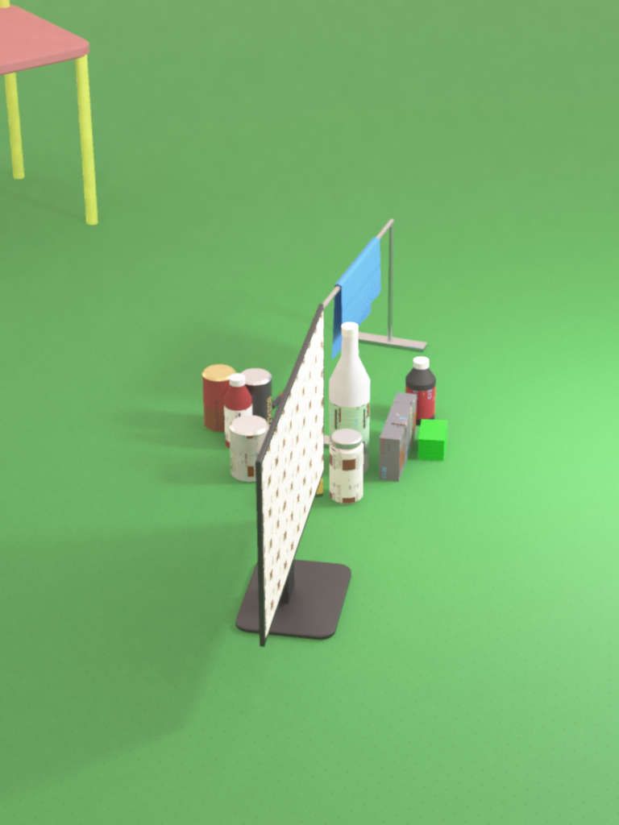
Depth of the box @ (397, 437) from the viewer? Answer in a sentence.

Looking through the camera, the box @ (397, 437) is about 3.5 m away.

Please tell me whether point (540, 135) or the bottle @ (422, 389) is farther from the camera. Answer in a sentence.

Between point (540, 135) and the bottle @ (422, 389), the object deeper in the scene is point (540, 135).

How far does point (31, 760) lie from the point of view of this shot? Answer in a sentence.

Seen from the camera, point (31, 760) lies at a depth of 2.8 m.

What depth does the camera see the block @ (432, 440) at? Answer in a sentence.

The picture puts the block @ (432, 440) at a depth of 3.6 m.

I want to know how far the block @ (432, 440) is from the box @ (397, 437). Answer in a sentence.

The real-world distance between the block @ (432, 440) and the box @ (397, 437) is approximately 0.1 m.

Checking: how far is the can @ (246, 445) from my camera right now? Answer in a sentence.

The camera is separated from the can @ (246, 445) by 3.5 m.

which of point (421, 370) and point (165, 250) does the camera see from farther away
Answer in a sentence.

Looking at point (421, 370) and point (165, 250), the one further back is point (165, 250).

How far into the scene is point (101, 553), counting from the camera? Answer in a sentence.

The distance between the camera and point (101, 553) comes out to 3.3 m.

